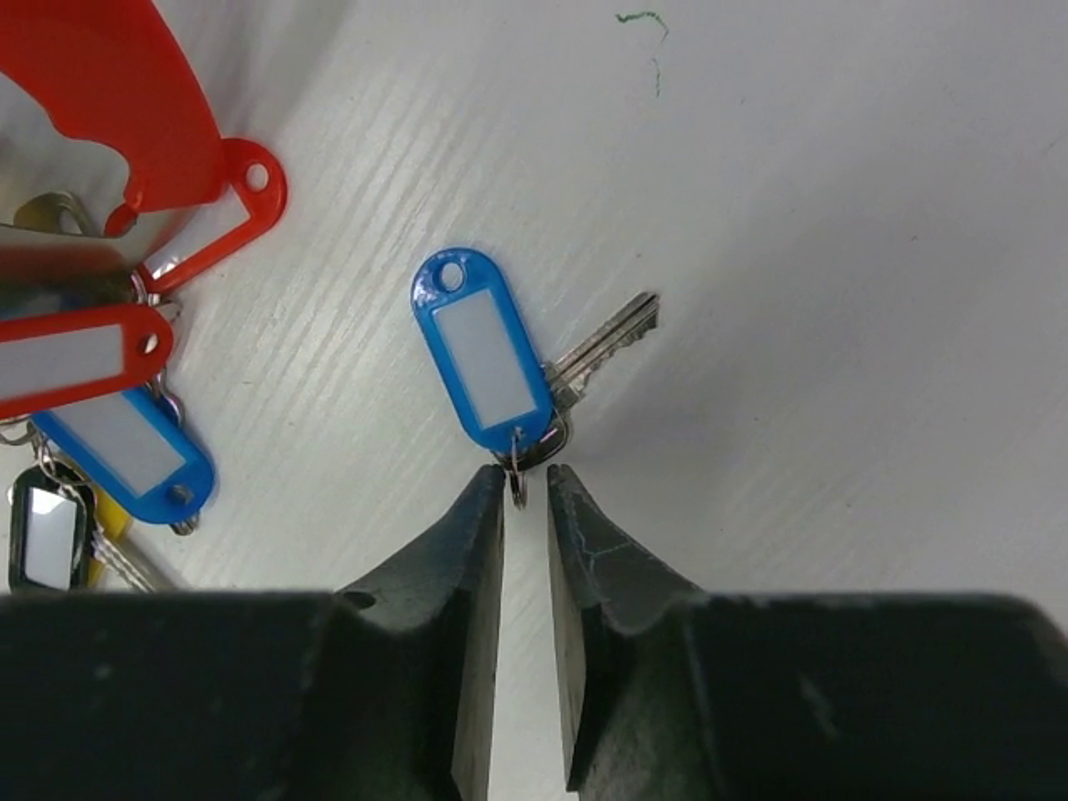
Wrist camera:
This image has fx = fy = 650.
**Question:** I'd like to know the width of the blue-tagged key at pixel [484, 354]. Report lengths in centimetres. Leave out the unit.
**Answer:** 2.1

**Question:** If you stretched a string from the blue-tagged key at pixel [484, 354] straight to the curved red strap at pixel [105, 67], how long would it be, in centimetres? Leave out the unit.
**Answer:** 8.6

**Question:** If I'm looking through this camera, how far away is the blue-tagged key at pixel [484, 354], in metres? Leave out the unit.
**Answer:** 0.150

